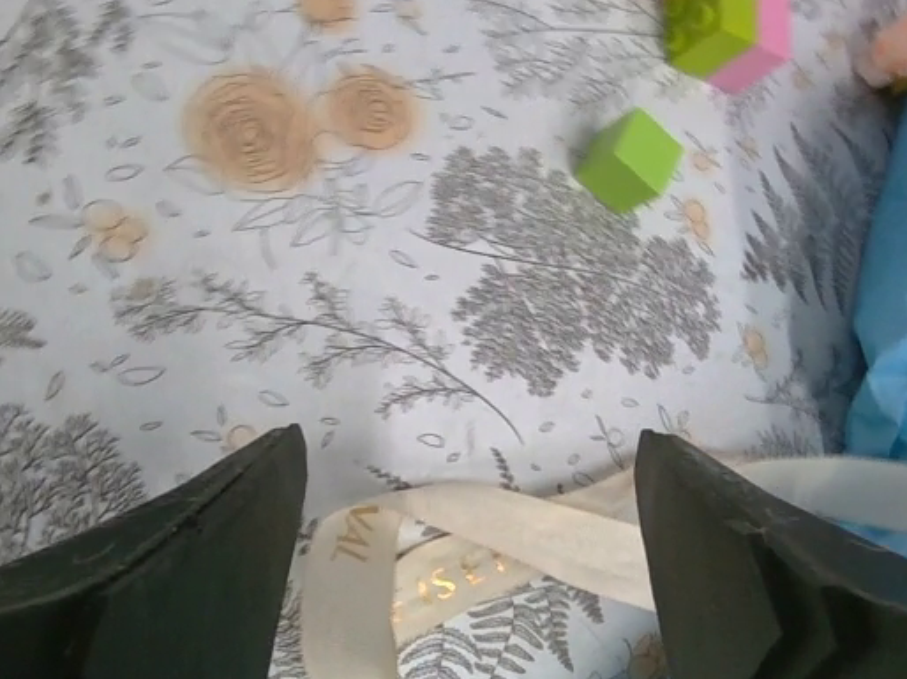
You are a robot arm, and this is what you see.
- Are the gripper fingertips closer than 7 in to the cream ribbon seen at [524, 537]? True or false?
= True
